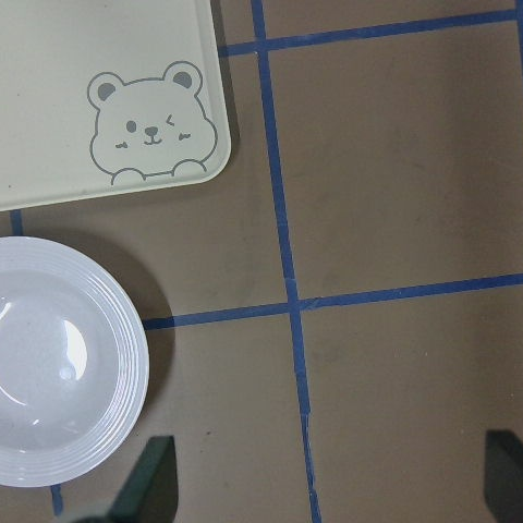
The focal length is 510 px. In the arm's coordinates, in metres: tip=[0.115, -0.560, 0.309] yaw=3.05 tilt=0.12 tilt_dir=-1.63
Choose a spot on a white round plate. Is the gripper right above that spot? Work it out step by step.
White round plate: pixel (32, 361)
Spot straight below the gripper: (305, 325)
Error right in the image ≈ -0.256 m
Error up in the image ≈ -0.026 m
Image right, in the arm's axes = (cos(yaw), sin(yaw)) = (cos(3.05), sin(3.05)) = (-0.996, 0.091)
Image up, in the arm's axes = (-sin(yaw), cos(yaw)) = (-0.091, -0.996)
Move = error right * image right + error up * image up = -0.256 * (-0.996, 0.091) + (-0.026) * (-0.091, -0.996) = (0.257, 0.003) m
Goal = tip + move = (0.115, -0.560) + (0.257, 0.003) = (0.372, -0.557) m
Length of the move = sqrt(0.257^2 + 0.003^2) = 0.257 m
Lined up (within 0.02 m)? 0.257 >= 0.02, so no
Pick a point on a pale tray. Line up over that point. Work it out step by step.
Pale tray: pixel (49, 88)
Spot straight below the gripper: (305, 325)
Error right in the image ≈ -0.226 m
Error up in the image ≈ 0.223 m
Image right, in the arm's axes = (cos(yaw), sin(yaw)) = (cos(3.05), sin(3.05)) = (-0.996, 0.091)
Image up, in the arm's axes = (-sin(yaw), cos(yaw)) = (-0.091, -0.996)
Move = error right * image right + error up * image up = -0.226 * (-0.996, 0.091) + 0.223 * (-0.091, -0.996) = (0.205, -0.243) m
Goal = tip + move = (0.115, -0.560) + (0.205, -0.243) = (0.320, -0.803) m
Length of the move = sqrt(0.205^2 + (-0.243)^2) = 0.318 m
Lined up before moving (within 0.02 m)? 0.318 >= 0.02, so no
